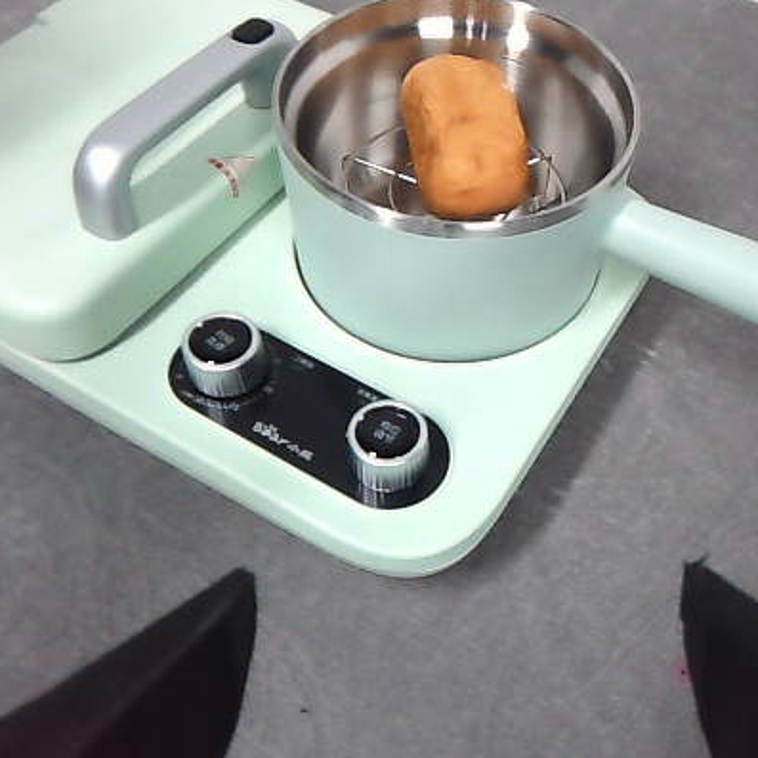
Still short of the flat griddle cover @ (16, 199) after the jaws advance 0.2 meters straight ahead? (yes/no) Answer: yes
Estimate the sideways and vertical offset of the orange-brown potato from the gripper's line of sight. I need it in metres. Answer: 0.002 meters left and 0.041 meters up to line up with the orange-brown potato.
how much do we shift the wrist sideways to center the fingers on the flat griddle cover
I need it in metres. Answer: Should be 0.203 meters left.
How much farther forward along the gripper's axis is the orange-brown potato than the fingertips? I need it in metres. Answer: It's 0.271 meters.
Along the direction of approach, how far does the small steamer lie ahead of the tips? I need it in metres. Answer: That'd be 0.227 meters.
